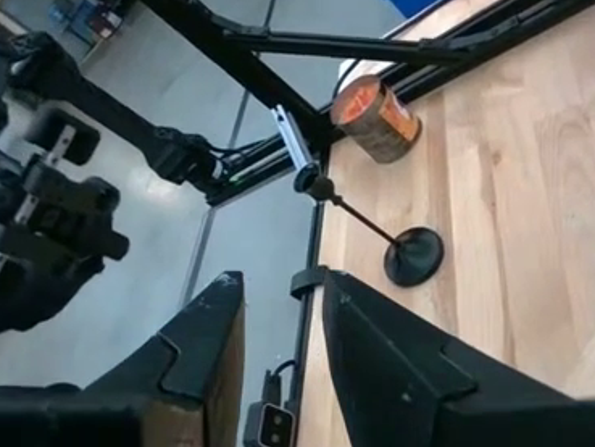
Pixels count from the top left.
| depth at pixel x=516, y=297 | 48.2 centimeters |
| camera distance pixel x=460, y=60 minus pixel x=163, y=436 | 63.0 centimeters |
| closer to viewer pixel x=97, y=297 vs pixel x=389, y=425 | pixel x=389, y=425 |
| Distance (pixel x=145, y=238, pixel x=389, y=425) | 359.9 centimeters |
| pixel x=431, y=271 vs pixel x=145, y=238 nearer | pixel x=431, y=271 |
| pixel x=97, y=297 / pixel x=431, y=271 distance | 334.6 centimeters |
